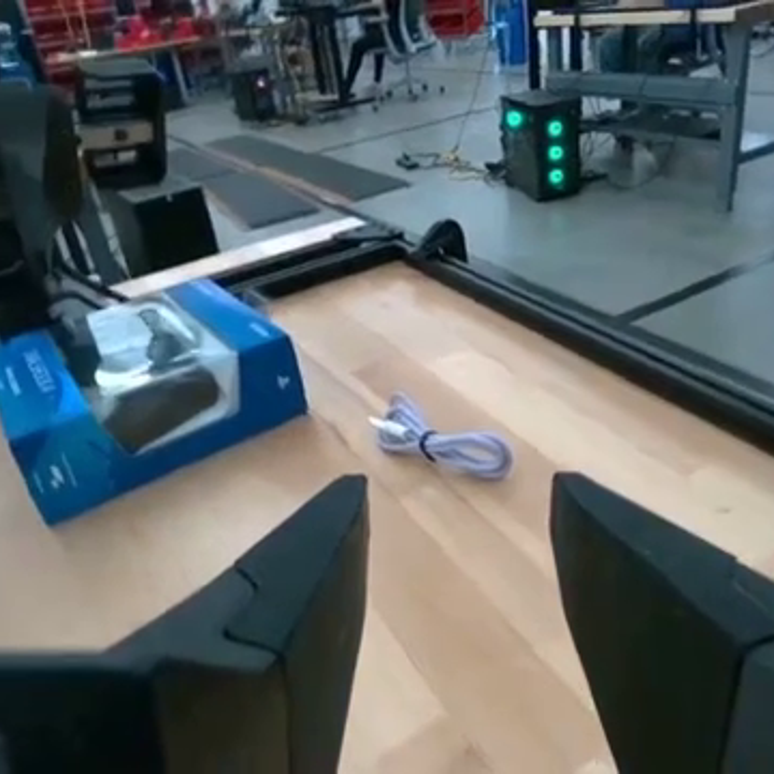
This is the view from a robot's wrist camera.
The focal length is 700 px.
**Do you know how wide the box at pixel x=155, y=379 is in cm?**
Around 17.9 cm.

